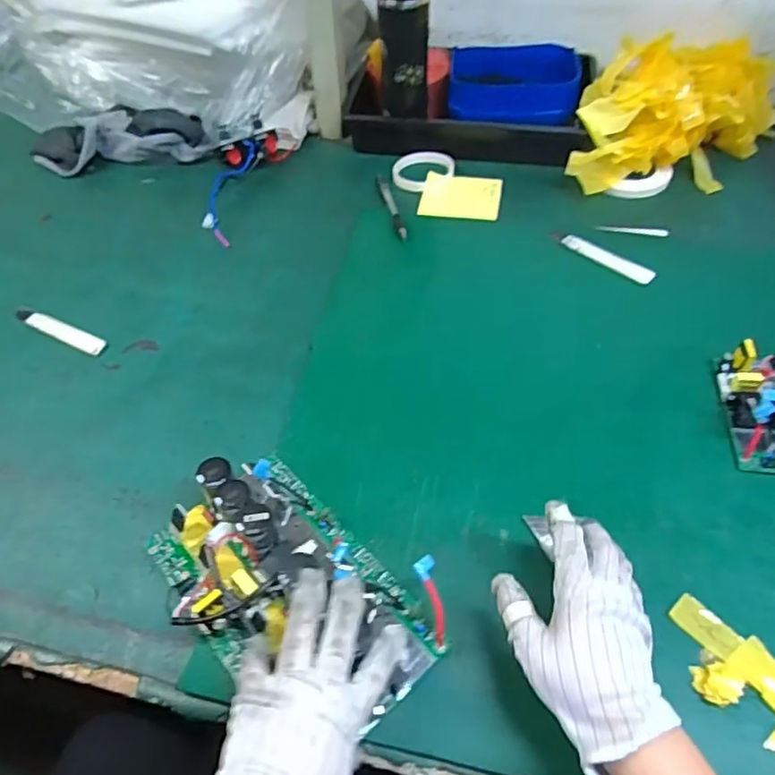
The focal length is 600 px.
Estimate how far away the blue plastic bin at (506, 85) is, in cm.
93.9
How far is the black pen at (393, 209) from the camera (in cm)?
81.5
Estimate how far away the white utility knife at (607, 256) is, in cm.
73.9
